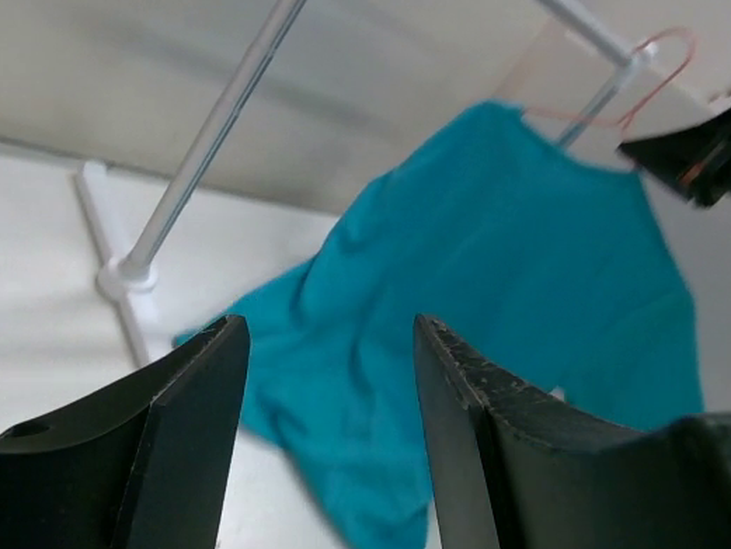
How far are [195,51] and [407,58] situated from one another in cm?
34.1

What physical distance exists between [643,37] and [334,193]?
2.391ft

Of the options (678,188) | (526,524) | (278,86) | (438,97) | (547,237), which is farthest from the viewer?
(438,97)

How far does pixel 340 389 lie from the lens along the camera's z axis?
0.690 metres

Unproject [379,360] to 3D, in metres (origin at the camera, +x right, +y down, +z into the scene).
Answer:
(0.017, 0.109, 0.708)

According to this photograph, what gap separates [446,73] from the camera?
3.066 ft

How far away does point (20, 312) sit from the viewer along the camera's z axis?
51.1cm

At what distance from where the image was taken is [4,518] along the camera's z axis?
1.98 inches

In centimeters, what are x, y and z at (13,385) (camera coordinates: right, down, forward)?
(-30.5, 9.6, 46.3)

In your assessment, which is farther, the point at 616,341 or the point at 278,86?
the point at 278,86

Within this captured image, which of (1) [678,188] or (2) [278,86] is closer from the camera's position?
(1) [678,188]

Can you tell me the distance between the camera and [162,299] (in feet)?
2.066

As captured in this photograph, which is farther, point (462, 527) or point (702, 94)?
point (702, 94)

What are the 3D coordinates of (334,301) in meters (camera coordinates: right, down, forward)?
(-0.041, 0.034, 0.717)

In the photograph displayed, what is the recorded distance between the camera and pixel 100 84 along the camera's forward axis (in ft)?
2.188

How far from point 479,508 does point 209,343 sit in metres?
0.066

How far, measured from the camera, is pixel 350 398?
0.688 metres

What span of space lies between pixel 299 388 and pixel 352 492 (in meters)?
0.131

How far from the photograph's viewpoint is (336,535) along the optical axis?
1.847 ft

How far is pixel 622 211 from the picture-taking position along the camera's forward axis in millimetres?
571

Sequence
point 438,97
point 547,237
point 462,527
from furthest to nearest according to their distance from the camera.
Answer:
point 438,97 > point 547,237 > point 462,527

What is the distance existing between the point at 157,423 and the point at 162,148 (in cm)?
77.4

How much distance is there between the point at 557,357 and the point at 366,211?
29.3 centimetres
